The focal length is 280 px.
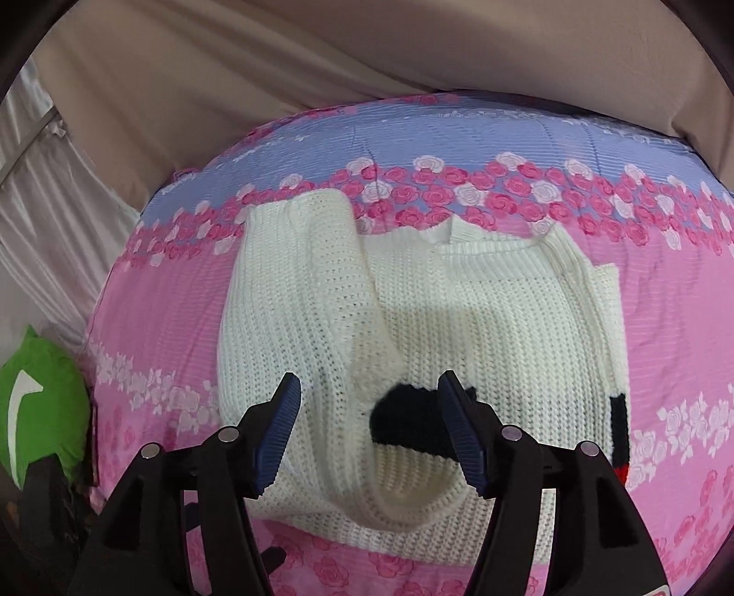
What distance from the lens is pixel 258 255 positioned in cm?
22.8

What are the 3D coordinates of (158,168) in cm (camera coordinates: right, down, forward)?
(-56.7, -38.3, 54.6)

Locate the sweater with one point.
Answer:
[481,321]

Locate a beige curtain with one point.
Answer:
[321, 59]

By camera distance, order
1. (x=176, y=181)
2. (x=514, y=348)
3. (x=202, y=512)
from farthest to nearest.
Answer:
(x=176, y=181)
(x=514, y=348)
(x=202, y=512)

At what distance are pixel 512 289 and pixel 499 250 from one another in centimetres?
4.3

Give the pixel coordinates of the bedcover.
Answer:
[665,321]

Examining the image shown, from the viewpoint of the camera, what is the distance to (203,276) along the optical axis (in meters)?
0.34

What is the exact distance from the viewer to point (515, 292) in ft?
0.66

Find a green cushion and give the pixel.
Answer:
[36,403]

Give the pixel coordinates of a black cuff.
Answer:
(408, 419)

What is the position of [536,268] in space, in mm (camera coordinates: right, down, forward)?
(143, -35, 208)

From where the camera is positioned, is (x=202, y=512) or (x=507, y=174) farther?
(x=507, y=174)

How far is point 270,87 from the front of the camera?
43.0 centimetres

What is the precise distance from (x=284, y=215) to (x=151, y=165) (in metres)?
0.65

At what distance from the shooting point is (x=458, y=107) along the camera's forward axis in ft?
1.26

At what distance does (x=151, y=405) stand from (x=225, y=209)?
0.32m

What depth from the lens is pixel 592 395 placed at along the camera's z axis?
0.484 feet

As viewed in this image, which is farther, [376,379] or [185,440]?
[185,440]

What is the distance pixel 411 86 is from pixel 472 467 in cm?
56.9

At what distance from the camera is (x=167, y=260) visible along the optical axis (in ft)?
1.31

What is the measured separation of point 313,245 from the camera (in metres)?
0.22
